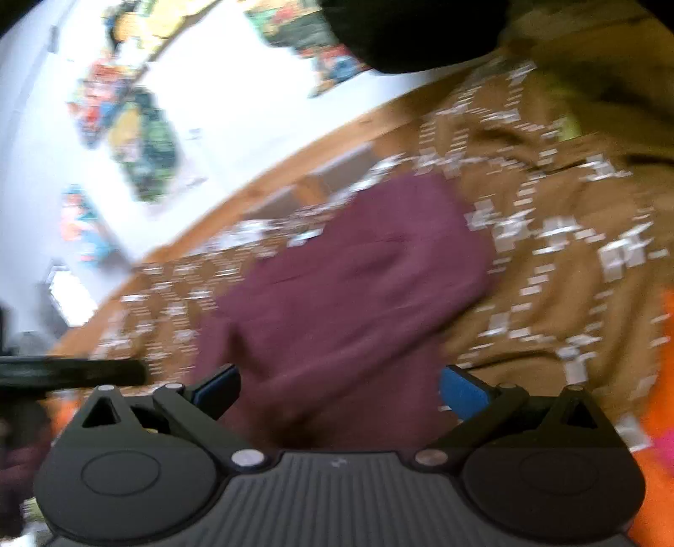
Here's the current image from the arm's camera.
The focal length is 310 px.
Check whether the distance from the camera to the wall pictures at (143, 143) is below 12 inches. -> No
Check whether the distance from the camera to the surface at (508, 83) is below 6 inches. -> No
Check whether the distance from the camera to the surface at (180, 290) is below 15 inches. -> No
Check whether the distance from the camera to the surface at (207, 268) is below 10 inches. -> No
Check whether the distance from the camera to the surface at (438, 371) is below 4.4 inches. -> No
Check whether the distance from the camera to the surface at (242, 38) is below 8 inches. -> No
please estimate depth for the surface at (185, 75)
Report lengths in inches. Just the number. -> 22.4
